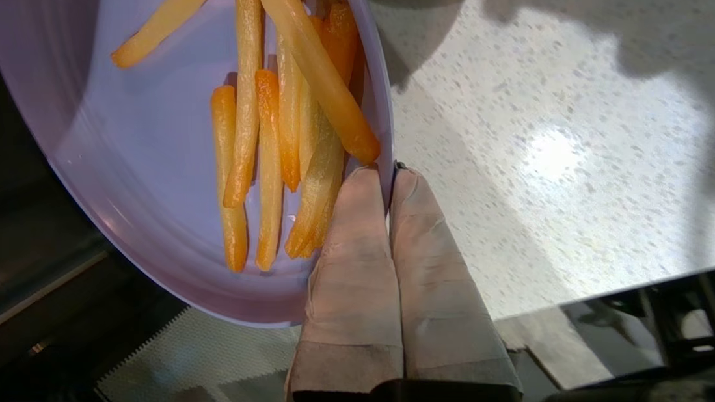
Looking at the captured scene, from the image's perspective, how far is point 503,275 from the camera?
0.32 metres

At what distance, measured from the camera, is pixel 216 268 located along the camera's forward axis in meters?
0.20

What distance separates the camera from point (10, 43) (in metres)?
0.17

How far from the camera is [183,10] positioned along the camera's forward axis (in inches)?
6.54

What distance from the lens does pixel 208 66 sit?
0.18 m

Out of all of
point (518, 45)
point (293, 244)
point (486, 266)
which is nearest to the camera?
point (293, 244)

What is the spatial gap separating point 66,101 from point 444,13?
200 millimetres

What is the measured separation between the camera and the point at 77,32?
0.18 m

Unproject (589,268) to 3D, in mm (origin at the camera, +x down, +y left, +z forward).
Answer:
(43, -149, 273)

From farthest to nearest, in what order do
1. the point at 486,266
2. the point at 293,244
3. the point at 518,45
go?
1. the point at 486,266
2. the point at 518,45
3. the point at 293,244

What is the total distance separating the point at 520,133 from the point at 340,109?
0.540 ft

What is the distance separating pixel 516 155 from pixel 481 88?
47 mm

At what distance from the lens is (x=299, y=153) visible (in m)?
0.15

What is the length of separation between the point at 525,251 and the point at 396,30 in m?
0.17

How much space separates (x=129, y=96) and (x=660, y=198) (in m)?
0.28

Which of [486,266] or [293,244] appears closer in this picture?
[293,244]

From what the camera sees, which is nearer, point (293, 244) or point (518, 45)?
point (293, 244)

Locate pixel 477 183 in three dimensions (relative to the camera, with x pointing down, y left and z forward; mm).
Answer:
(-12, -80, 284)

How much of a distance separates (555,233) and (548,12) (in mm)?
135

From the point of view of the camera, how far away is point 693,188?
218mm

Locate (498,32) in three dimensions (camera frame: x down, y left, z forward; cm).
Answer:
(-9.1, -7.5, 22.7)

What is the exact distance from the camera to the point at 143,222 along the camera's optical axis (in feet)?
0.69
